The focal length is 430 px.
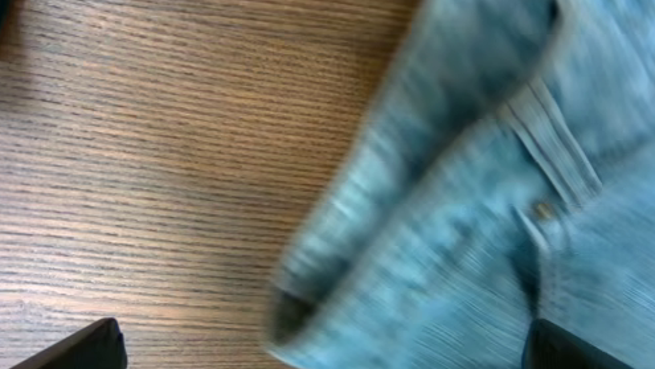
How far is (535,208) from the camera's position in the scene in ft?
0.50

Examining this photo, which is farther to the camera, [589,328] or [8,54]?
[589,328]

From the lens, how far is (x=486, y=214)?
0.486 ft

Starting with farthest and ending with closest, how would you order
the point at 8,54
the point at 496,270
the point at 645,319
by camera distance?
the point at 645,319 > the point at 496,270 > the point at 8,54

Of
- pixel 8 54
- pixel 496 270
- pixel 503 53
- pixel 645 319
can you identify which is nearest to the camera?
pixel 8 54

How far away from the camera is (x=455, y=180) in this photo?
0.14 m

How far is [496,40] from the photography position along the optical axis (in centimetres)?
13.1

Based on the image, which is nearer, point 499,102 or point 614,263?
point 499,102

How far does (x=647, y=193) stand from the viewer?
0.16 meters

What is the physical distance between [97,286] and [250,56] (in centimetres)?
8.7

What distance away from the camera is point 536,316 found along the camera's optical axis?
0.17 m

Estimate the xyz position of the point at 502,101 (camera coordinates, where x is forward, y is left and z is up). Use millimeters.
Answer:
(137, -56, 27)

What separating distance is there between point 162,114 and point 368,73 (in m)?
0.06

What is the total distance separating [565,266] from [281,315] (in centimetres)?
10.9

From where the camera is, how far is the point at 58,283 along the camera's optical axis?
13.3cm

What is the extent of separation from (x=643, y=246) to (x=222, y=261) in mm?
161

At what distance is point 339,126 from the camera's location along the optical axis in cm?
13.1

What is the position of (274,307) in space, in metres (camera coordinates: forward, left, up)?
(0.150, 0.019, -0.043)

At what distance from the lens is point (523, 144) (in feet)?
0.47

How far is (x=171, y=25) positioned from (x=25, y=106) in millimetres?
45

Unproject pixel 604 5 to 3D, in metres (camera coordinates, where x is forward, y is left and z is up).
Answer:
(0.132, -0.086, 0.055)

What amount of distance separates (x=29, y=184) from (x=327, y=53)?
0.09 metres

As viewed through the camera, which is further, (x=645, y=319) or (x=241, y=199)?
(x=645, y=319)
